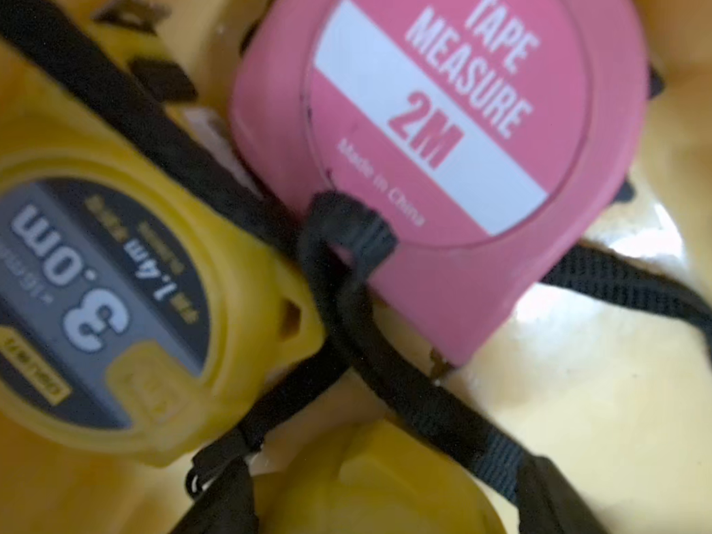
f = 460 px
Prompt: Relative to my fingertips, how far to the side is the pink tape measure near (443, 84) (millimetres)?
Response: Right: 9 millimeters.

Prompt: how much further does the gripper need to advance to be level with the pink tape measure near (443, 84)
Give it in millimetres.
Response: 5 millimeters.

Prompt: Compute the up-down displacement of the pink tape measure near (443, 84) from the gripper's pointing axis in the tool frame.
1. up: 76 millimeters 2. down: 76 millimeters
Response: 1. up: 76 millimeters

